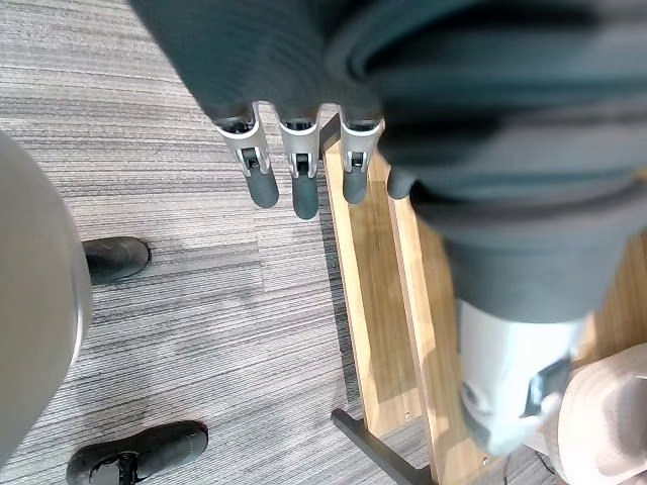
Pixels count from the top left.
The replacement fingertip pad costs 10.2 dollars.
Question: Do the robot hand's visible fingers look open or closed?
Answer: The visible fingers look extended, so the hand appears open.

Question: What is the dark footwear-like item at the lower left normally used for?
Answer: It looks like a shoe, which is normally worn to cover and protect a foot.

Question: What is the distance between the camera and the spot at pixel (380,294)?
Answer: Approximately 565 mm.

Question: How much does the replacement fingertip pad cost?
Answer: The replacement fingertip pad costs 10.2 dollars.

Question: Does pixel (305,308) appear deeper in the image than pixel (114,379)? Answer yes or no.
Answer: Yes.

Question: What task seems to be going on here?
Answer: A robot seems to be holding its hand over or beside a piece of wooden furniture, though the exact task isn't clear.

